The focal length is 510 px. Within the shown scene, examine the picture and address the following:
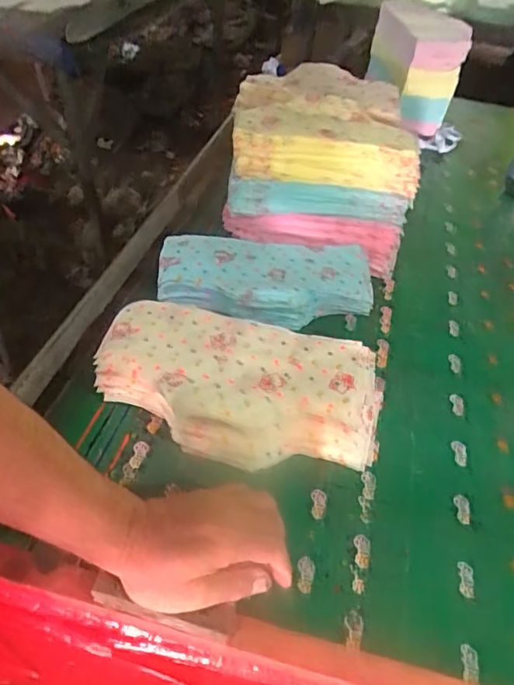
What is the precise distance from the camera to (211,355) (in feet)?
1.968

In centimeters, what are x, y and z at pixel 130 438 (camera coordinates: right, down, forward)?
(-14.5, 11.0, 58.7)

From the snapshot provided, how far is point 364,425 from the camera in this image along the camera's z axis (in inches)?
22.28

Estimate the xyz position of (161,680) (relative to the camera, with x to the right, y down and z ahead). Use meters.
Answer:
(-0.077, 0.272, 0.413)

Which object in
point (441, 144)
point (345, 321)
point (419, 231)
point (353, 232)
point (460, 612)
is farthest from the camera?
point (441, 144)

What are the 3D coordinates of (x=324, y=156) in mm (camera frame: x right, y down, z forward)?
(104, -288, 796)

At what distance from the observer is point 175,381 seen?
56.2 cm

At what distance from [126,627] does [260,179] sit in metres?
0.649

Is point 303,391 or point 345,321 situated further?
point 345,321

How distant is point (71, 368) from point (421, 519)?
0.458 metres

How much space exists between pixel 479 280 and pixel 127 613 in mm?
773

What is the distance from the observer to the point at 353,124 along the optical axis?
2.742ft

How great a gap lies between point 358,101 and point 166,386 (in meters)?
0.633

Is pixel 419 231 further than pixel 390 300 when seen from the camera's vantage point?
Yes

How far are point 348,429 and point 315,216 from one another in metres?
0.417

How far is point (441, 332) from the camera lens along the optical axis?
773 millimetres

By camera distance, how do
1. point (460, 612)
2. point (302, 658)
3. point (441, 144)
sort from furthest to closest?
point (441, 144), point (460, 612), point (302, 658)

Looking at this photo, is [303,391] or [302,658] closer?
[302,658]

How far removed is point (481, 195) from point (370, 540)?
35.04 inches

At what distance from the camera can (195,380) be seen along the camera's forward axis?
565 millimetres

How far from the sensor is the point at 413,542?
0.526 meters

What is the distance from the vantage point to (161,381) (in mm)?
563

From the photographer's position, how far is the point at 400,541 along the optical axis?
526 millimetres
